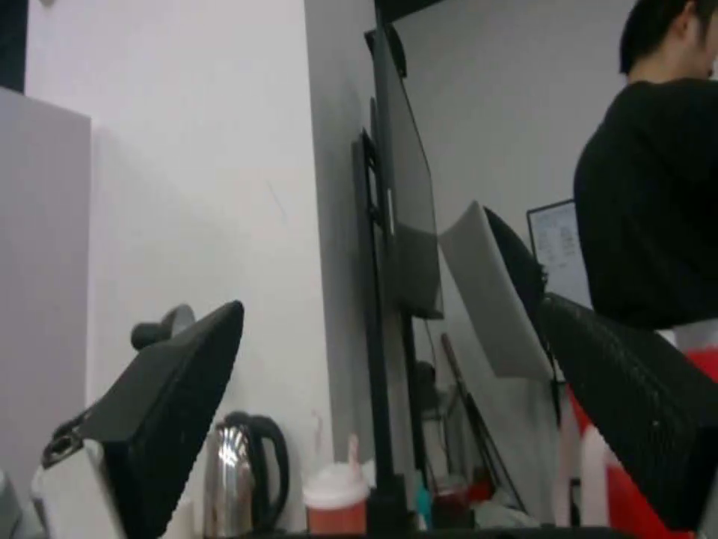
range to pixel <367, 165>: 106.4 cm
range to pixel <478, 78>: 322.9 cm
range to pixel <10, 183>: 104.4 cm
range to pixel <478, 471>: 305.7 cm
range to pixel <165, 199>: 114.2 cm
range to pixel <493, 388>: 314.4 cm
